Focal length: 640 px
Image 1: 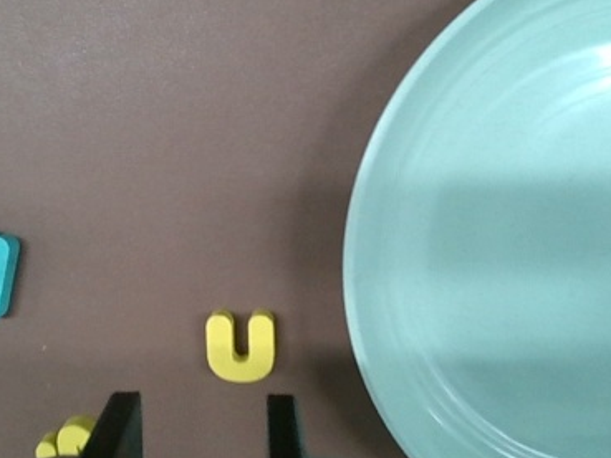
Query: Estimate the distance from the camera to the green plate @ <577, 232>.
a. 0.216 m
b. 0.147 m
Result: a
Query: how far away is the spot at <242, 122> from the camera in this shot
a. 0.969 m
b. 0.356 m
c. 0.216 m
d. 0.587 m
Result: c
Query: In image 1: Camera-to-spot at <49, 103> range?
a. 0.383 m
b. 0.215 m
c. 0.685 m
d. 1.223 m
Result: b
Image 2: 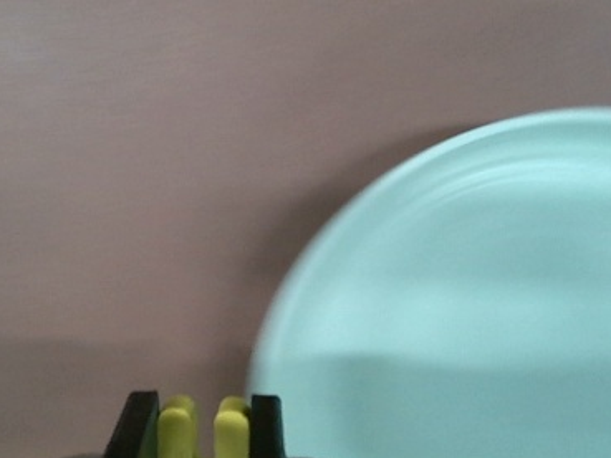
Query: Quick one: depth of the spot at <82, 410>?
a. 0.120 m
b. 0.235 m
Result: b
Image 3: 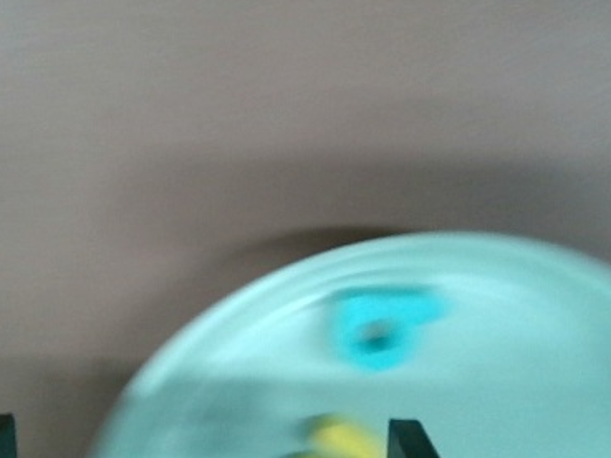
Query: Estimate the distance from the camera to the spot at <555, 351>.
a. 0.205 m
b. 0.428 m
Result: a
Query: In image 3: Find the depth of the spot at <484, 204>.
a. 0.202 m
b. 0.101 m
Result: a
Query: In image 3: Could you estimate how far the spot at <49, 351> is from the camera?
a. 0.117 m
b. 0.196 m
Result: b
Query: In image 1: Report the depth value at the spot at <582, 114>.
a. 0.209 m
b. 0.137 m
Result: a
